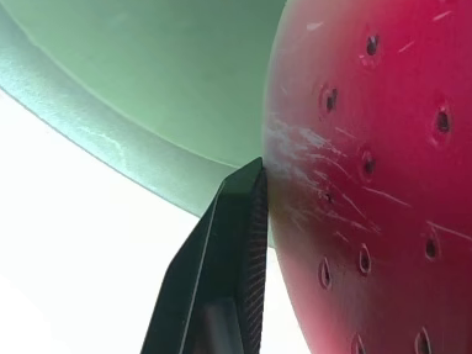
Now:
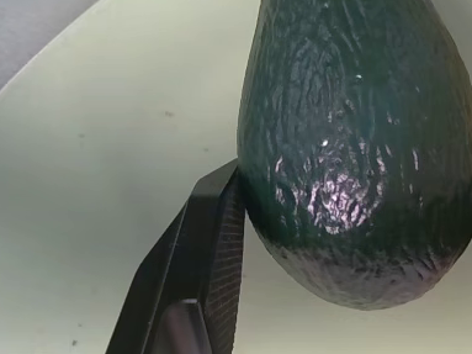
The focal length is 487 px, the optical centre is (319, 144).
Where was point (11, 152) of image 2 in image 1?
out of view
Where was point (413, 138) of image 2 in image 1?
moved
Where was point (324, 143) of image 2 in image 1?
moved
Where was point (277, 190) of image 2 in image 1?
moved
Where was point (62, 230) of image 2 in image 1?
out of view
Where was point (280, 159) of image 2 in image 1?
moved
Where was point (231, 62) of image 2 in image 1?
out of view
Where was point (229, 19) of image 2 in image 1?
out of view
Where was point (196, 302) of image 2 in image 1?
on the gripper
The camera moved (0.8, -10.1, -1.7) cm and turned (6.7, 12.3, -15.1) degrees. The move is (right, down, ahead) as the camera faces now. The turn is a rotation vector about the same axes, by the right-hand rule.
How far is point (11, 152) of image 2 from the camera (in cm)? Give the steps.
Match in image 1: out of view, so can't triangulate
Depth by eye ≈ 13.7 cm
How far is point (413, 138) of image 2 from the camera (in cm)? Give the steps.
Match in image 1: it moved, so can't triangulate
Depth by eye ≈ 9.5 cm
